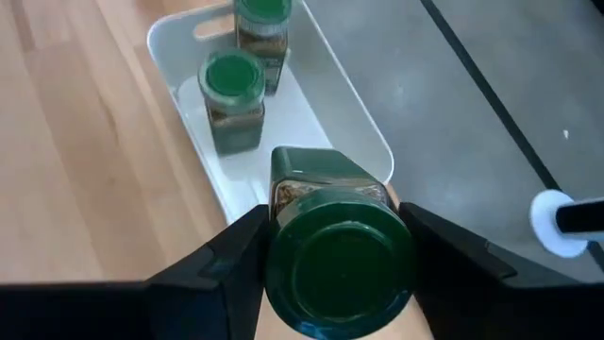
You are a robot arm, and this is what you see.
**Question:** Check if the green-capped jar seen at column 337, row 247 is closer to camera than the spot at column 541, row 59.
**Answer:** Yes

**Question:** Check if the spot at column 462, row 222 is closer to camera than the spot at column 50, row 245.
**Answer:** No

**Question:** Check if the spot at column 415, row 25 is closer to camera than the spot at column 572, row 288.
**Answer:** No

**Question:** Check if the spot at column 25, row 280 is closer to camera than the spot at column 571, row 44.
**Answer:** Yes

